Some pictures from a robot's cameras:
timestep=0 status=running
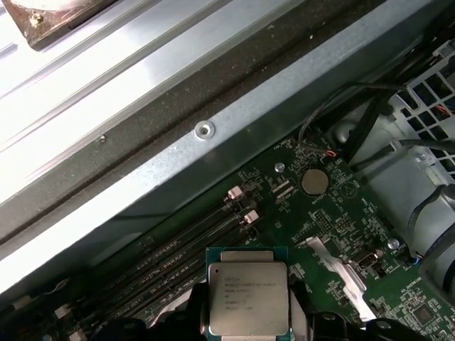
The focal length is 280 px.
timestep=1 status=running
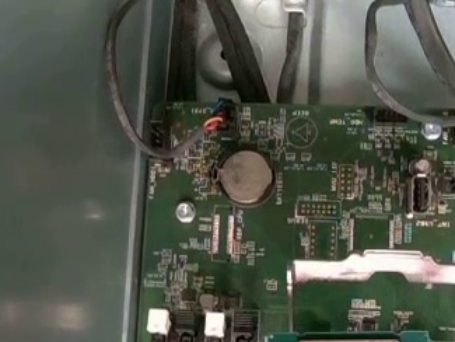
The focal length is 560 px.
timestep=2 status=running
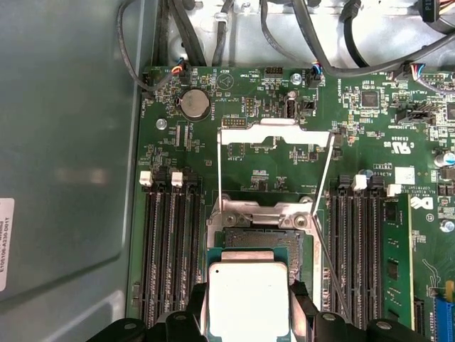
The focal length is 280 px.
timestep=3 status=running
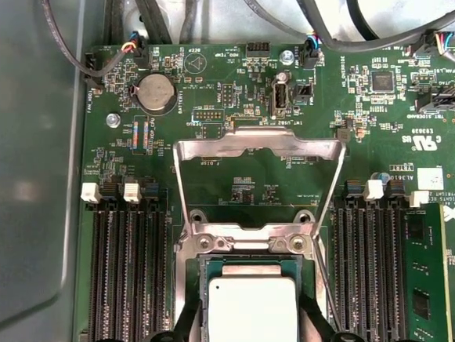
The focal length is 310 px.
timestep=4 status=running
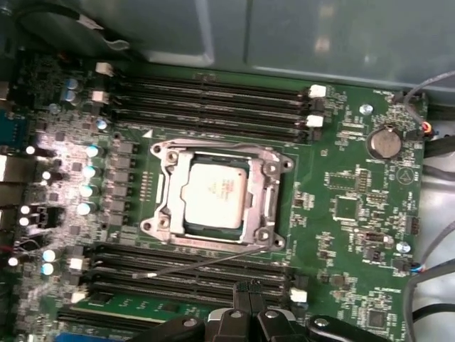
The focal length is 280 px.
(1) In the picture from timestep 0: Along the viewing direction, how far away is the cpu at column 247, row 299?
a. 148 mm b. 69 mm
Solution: a
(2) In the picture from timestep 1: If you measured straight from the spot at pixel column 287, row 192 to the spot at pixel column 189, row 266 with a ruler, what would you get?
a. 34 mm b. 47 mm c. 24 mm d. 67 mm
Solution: b
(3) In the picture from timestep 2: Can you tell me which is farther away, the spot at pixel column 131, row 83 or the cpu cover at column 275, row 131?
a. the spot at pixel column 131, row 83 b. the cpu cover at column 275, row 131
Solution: a
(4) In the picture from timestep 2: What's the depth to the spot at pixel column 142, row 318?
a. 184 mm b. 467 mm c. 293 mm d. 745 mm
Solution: a
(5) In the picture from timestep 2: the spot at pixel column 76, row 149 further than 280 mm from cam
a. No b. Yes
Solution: a
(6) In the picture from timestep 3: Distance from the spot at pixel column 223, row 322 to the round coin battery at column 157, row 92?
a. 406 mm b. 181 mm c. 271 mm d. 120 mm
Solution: d
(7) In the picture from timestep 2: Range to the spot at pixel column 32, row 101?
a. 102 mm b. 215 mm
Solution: a
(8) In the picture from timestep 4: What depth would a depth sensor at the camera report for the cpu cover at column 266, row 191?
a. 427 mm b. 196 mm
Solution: b
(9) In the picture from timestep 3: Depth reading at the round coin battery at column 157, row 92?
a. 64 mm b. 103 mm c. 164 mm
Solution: c
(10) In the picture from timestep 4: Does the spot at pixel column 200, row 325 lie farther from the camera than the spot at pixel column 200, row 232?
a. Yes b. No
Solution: b
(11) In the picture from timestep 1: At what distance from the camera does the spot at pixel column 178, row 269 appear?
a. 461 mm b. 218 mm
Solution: b
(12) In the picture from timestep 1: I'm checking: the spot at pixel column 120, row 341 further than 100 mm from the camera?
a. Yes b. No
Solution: a
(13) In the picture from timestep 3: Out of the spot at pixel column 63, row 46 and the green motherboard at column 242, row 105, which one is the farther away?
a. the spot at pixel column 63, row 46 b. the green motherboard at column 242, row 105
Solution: b
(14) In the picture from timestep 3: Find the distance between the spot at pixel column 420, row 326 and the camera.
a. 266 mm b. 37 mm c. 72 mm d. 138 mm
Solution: d
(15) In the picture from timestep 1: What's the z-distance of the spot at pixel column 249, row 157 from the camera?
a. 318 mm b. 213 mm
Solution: b
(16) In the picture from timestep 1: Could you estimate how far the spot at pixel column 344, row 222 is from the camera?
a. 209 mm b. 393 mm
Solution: a
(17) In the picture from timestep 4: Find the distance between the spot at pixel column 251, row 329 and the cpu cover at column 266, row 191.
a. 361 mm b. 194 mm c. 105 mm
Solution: c
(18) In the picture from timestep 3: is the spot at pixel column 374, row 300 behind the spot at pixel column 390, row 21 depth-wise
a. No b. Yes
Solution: a
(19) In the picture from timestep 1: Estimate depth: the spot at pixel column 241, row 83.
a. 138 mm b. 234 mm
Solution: b
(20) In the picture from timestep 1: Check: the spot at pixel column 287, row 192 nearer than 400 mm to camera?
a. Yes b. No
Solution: a
